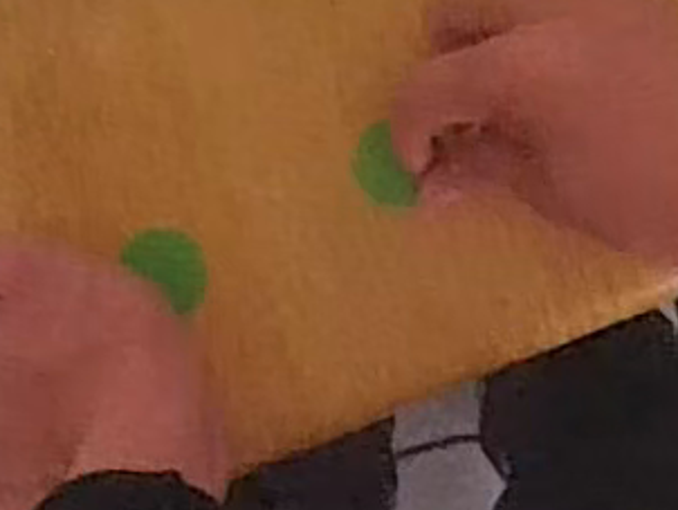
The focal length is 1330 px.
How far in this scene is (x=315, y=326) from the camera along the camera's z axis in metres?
0.427

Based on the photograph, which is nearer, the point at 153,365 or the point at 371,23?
the point at 153,365

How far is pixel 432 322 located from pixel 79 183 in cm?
12.2

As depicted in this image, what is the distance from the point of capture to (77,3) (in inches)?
16.11

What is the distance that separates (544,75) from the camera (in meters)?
0.348

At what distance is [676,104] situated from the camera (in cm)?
35.0

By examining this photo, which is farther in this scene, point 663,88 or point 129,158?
point 129,158

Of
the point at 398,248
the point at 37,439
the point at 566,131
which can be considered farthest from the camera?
the point at 398,248

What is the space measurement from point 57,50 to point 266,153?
0.237 ft

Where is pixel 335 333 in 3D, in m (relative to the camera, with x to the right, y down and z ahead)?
(-0.001, 0.025, 0.429)

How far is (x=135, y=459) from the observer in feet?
1.169

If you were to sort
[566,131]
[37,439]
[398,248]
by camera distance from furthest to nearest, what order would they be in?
1. [398,248]
2. [37,439]
3. [566,131]

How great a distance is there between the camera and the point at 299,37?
41.7 centimetres

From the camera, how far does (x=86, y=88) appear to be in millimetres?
413

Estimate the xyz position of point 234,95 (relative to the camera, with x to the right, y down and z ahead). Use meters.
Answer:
(-0.033, -0.050, 0.416)

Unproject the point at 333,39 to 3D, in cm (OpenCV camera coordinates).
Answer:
(-0.2, -6.8, 41.8)

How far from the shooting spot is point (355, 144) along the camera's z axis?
1.384ft

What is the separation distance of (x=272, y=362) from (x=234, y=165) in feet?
0.210

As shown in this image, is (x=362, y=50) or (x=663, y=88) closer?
(x=663, y=88)

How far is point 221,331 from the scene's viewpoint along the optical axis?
0.421 m

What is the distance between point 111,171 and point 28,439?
0.281ft

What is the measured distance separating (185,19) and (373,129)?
0.068 m

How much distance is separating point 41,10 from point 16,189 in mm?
56
